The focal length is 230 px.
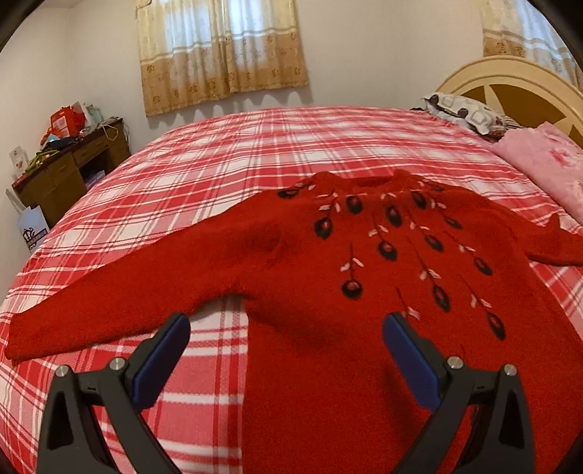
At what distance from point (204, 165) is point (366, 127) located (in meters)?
0.521

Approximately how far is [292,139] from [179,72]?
177.2cm

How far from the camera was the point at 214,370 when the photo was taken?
14.6 centimetres

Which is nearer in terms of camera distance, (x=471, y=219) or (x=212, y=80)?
(x=471, y=219)

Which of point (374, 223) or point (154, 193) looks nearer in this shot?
point (374, 223)

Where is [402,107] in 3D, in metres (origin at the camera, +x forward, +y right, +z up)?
(1.836, 1.107, 1.290)

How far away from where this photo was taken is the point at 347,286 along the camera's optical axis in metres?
0.190

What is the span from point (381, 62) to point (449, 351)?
2.361m

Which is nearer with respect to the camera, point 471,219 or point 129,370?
point 129,370

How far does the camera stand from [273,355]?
14.7 cm

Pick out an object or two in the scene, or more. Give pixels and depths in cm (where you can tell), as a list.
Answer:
- patterned pillow (461, 110): 78.7 cm
- cluttered wooden desk (68, 167)
- red plaid bed (224, 156): 51.1 cm
- red knit sweater (329, 276): 20.1 cm

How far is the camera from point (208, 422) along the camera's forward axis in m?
0.112

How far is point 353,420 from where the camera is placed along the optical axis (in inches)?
4.16

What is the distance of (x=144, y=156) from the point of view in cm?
67.7

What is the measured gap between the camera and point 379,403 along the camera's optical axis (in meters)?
0.112

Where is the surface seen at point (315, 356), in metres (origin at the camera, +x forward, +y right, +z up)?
(0.142, 0.017, -0.082)

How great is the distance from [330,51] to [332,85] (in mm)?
347

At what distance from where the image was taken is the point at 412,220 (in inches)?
10.25
